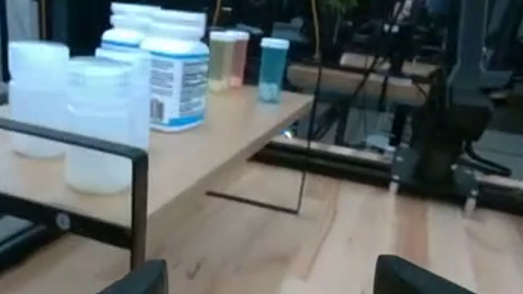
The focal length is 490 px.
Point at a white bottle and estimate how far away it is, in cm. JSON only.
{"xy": [176, 46], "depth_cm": 34.1}
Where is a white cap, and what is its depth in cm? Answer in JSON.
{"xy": [37, 58], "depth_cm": 25.9}
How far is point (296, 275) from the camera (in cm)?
47.5
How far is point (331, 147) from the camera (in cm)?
84.8
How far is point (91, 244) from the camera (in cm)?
49.2
